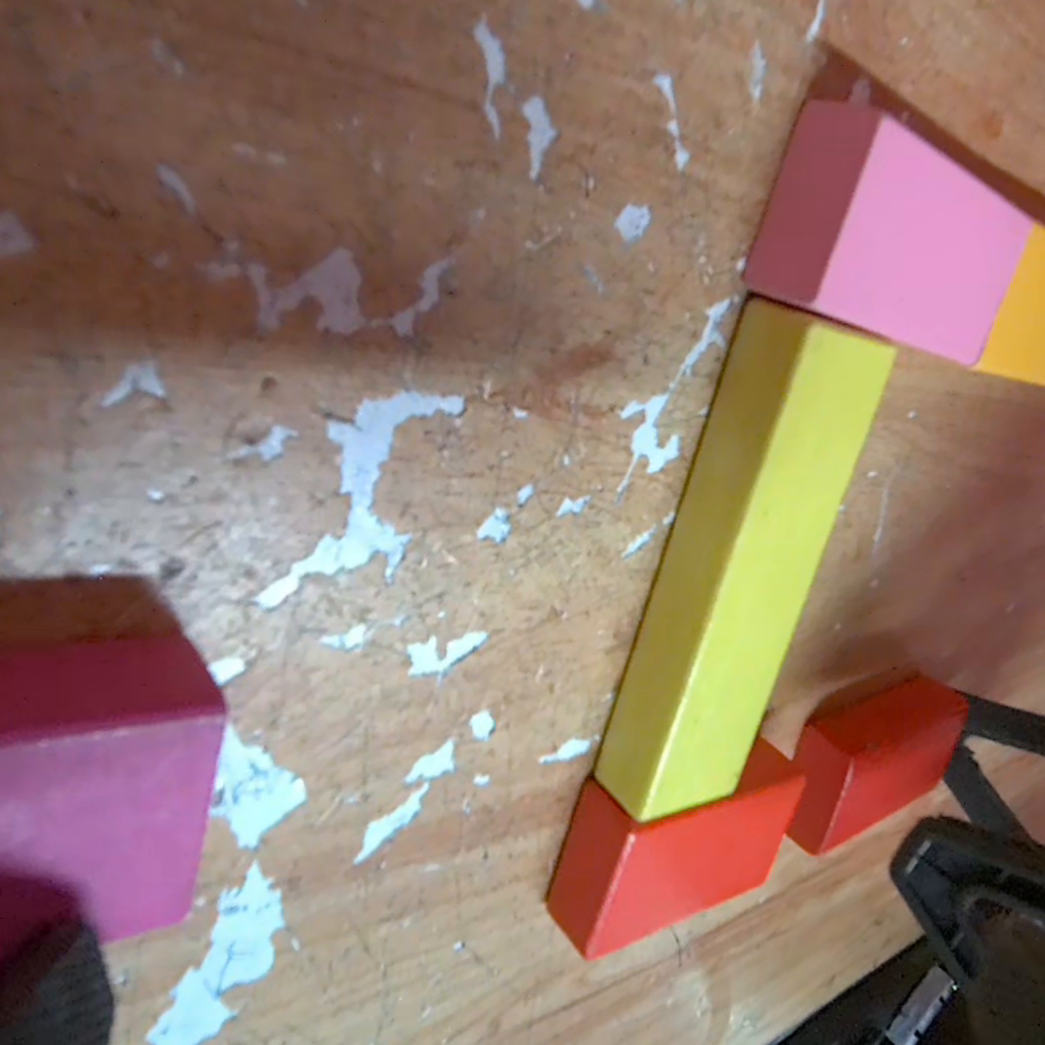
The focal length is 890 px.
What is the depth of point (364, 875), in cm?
14.1
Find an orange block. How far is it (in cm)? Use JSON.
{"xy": [642, 874], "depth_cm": 16.8}
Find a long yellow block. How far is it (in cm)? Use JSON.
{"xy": [801, 382], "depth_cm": 14.3}
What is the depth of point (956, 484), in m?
0.227
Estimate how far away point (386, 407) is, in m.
0.113
